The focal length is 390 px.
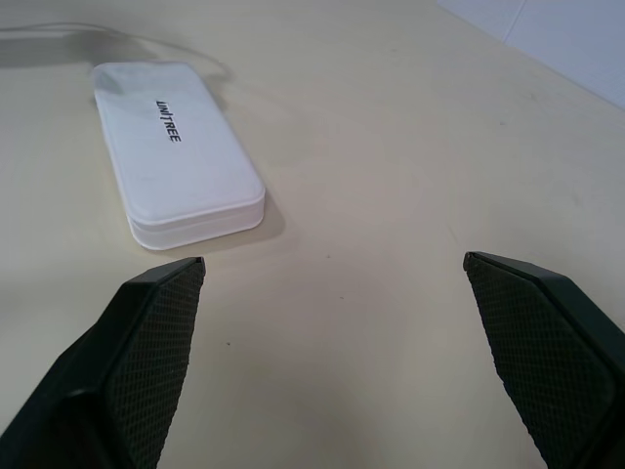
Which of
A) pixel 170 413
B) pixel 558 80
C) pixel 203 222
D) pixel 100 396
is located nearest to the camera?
pixel 100 396

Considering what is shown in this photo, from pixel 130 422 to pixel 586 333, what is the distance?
0.074 m

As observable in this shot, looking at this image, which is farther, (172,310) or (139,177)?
(139,177)

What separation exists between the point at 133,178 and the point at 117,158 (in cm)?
1.9

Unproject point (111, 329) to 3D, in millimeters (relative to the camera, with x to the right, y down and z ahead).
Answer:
(-32, 16, 63)

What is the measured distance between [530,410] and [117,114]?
0.253m

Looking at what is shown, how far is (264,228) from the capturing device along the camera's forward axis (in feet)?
0.749

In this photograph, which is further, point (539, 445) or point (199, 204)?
point (199, 204)

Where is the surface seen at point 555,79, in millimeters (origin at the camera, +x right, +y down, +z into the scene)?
(332, -207, 511)

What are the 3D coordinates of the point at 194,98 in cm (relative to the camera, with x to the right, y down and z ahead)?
(-7.7, -9.3, 26.4)

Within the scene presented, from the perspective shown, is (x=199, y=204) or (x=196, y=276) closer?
(x=196, y=276)

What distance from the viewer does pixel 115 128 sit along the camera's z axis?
228 millimetres

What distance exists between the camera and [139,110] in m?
0.244

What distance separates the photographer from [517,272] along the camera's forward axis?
79 millimetres

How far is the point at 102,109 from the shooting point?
0.782ft

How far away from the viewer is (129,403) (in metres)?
0.060

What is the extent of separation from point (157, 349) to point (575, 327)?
2.86 inches

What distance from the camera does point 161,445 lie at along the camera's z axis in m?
0.071

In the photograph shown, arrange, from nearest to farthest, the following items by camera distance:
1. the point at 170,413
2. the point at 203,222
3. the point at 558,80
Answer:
1. the point at 170,413
2. the point at 203,222
3. the point at 558,80

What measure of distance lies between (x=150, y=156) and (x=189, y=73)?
0.096m

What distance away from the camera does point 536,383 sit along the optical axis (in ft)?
0.236

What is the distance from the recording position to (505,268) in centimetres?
8.4

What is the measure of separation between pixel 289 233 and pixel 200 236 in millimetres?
52
